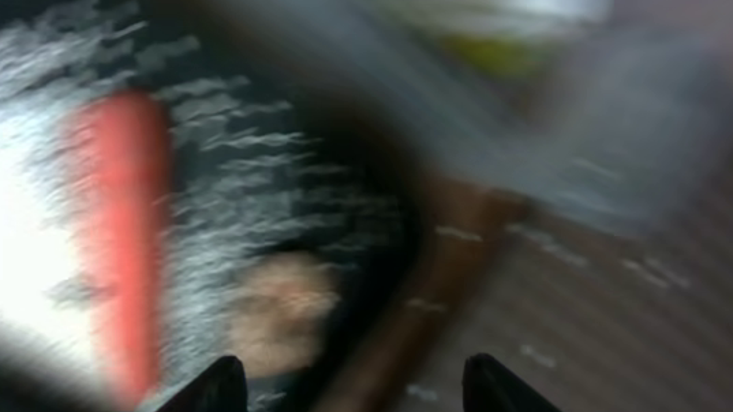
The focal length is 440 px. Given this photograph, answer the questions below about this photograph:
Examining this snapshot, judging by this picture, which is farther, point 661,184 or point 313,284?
point 661,184

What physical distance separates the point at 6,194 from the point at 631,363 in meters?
0.364

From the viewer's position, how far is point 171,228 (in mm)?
212

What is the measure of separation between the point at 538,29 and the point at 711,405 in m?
0.284

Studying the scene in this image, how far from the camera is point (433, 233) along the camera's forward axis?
248 millimetres

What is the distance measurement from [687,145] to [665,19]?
0.262 ft

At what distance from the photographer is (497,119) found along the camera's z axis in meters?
0.253

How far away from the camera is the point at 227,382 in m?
0.080

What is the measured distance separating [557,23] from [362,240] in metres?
0.167

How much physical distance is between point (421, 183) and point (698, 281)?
210mm

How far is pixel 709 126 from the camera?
292 mm

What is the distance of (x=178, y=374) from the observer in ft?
0.707

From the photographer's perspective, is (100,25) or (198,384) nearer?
(198,384)

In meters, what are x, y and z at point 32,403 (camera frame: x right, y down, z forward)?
(-0.157, 0.092, 0.199)

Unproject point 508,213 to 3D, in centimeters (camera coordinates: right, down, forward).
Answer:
(8.2, 0.5, 25.9)

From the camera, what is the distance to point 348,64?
230mm

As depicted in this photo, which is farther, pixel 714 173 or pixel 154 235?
pixel 714 173

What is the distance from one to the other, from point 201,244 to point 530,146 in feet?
0.621

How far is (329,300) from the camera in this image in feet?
0.769

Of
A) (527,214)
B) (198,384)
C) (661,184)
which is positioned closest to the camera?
(198,384)

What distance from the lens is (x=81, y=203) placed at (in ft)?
0.659

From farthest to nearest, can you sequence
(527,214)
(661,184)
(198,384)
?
(661,184) > (527,214) > (198,384)

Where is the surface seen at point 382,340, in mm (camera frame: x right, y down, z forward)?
(9, 75, 244)
